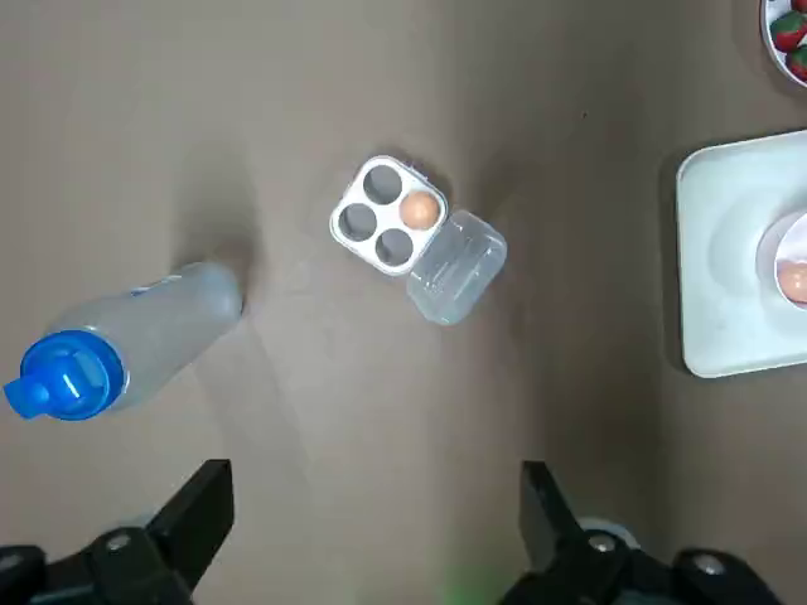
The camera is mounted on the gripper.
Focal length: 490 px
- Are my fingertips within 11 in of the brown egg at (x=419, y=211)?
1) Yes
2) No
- 2
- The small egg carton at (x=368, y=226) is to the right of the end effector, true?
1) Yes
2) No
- 2
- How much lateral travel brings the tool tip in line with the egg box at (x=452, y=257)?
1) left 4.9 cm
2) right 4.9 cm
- 2
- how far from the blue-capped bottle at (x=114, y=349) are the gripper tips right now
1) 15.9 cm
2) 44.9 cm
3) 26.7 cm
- 3
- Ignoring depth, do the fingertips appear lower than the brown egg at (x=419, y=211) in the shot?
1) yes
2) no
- 1
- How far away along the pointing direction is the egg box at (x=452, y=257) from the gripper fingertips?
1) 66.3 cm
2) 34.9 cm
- 2
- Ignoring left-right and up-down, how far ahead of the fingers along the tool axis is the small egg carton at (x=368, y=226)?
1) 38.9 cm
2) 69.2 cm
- 1
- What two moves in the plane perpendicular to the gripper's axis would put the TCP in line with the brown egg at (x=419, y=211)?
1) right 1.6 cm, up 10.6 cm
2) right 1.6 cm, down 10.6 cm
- 1
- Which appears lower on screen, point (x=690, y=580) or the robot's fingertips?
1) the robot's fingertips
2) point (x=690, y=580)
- 2
